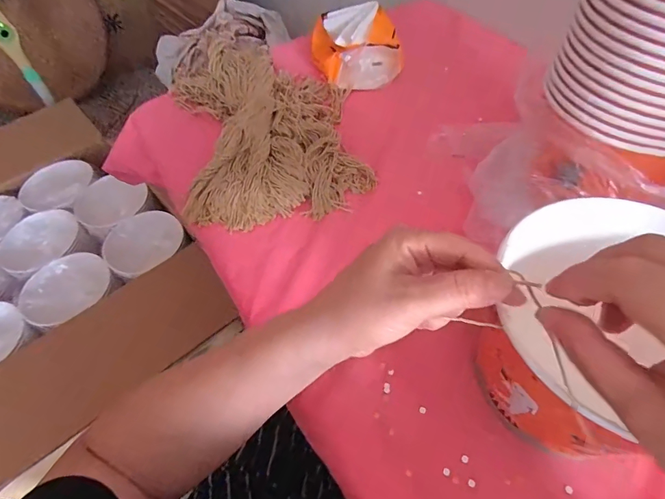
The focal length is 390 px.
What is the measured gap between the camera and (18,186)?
3.191ft

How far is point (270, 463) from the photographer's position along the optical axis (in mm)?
468

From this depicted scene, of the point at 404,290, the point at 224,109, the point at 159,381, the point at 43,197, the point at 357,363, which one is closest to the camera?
the point at 404,290

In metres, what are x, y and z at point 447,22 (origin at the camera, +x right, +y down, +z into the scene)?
(0.203, -0.401, 0.682)

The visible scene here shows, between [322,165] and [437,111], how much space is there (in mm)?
207

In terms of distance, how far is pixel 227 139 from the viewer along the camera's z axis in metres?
0.482

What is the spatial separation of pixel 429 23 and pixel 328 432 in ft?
2.201

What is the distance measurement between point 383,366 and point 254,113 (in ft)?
1.130

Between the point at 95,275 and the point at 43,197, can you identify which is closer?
the point at 95,275

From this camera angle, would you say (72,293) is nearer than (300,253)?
No

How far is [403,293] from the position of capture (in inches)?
8.07

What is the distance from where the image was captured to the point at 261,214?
452 mm

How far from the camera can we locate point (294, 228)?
446mm

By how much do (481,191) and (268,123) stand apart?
0.902ft

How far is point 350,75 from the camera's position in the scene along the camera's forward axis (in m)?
0.582

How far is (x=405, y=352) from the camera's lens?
0.348m

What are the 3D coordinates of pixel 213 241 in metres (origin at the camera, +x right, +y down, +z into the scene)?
(-0.133, -0.010, 0.441)

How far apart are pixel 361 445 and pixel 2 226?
999mm

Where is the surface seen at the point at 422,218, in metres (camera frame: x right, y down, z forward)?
(0.101, -0.036, 0.437)

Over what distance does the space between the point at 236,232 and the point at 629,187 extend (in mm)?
373

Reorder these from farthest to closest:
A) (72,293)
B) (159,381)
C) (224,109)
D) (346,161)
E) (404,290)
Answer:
(72,293) > (224,109) > (346,161) > (159,381) > (404,290)

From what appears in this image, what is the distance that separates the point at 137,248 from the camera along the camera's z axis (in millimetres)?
905

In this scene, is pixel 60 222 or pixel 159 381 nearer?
pixel 159 381
